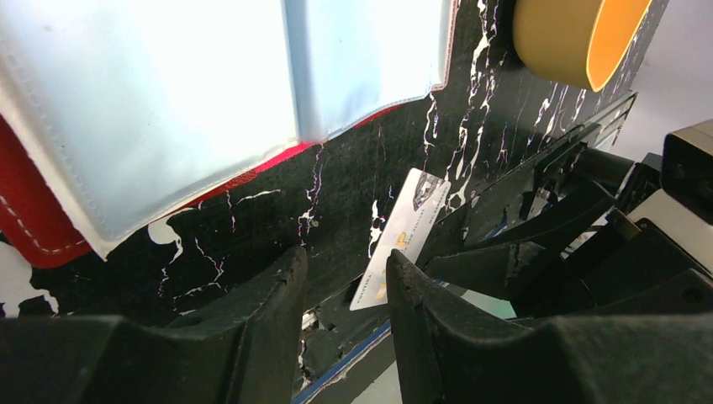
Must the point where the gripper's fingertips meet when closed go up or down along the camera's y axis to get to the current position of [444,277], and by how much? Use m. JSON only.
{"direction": "down", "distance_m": 0.030}

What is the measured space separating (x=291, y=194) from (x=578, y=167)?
1.283 feet

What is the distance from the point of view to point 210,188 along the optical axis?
0.10 metres

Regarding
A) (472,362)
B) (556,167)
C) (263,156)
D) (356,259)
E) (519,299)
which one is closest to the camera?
(472,362)

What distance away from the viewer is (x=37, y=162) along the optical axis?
0.214 feet

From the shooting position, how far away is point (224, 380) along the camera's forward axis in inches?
2.18

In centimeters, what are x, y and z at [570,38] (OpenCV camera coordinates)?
(10.6, -8.0, 17.3)

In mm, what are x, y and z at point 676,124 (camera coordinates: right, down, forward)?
(512, -126, 562)

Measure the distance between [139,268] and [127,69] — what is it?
5.8 centimetres

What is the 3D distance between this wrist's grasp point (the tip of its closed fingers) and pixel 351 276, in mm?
45

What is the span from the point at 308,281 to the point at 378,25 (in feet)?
0.35

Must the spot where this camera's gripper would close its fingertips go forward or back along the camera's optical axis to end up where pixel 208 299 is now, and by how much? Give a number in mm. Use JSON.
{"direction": "back", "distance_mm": 24}

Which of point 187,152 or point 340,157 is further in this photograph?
point 340,157

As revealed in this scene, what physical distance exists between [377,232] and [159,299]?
0.11m

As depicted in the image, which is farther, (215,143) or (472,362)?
(215,143)

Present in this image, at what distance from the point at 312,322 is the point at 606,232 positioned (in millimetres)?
187

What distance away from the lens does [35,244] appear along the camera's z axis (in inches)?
3.14

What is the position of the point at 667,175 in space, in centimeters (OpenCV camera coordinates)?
(18.0, -1.7, 20.4)

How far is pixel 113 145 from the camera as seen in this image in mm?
73

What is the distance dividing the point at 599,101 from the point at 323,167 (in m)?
0.45

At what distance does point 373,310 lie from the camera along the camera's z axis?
22.9 centimetres

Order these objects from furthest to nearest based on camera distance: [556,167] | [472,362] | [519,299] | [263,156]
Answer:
[556,167] → [519,299] → [263,156] → [472,362]

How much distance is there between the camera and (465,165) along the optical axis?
9.21 inches

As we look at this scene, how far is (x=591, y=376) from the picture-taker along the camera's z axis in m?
0.03

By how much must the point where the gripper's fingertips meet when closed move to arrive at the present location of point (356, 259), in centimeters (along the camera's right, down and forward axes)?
(0.6, 1.0, 3.7)

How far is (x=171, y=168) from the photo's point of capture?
86 millimetres

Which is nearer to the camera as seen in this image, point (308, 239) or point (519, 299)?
point (308, 239)
